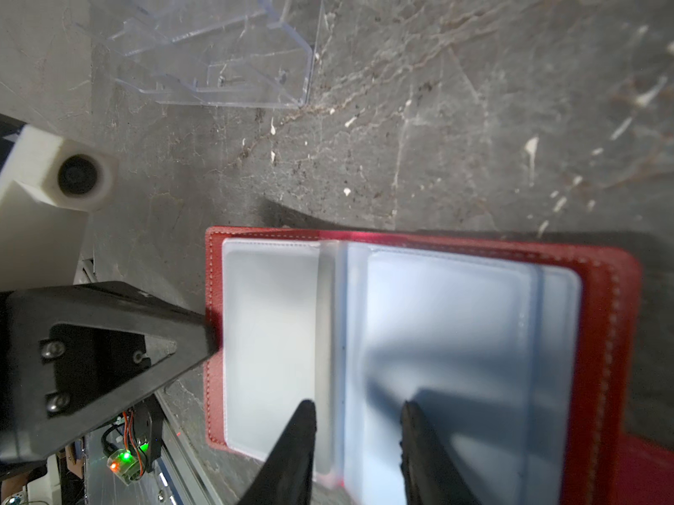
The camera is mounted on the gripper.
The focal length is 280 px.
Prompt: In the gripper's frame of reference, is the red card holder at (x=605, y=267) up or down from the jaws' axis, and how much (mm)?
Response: Up by 55 mm.

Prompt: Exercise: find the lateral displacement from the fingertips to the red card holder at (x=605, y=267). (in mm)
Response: Right by 59 mm.

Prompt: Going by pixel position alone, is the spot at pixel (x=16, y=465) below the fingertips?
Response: Yes.

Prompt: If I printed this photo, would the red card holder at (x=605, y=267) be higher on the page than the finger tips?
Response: Yes.

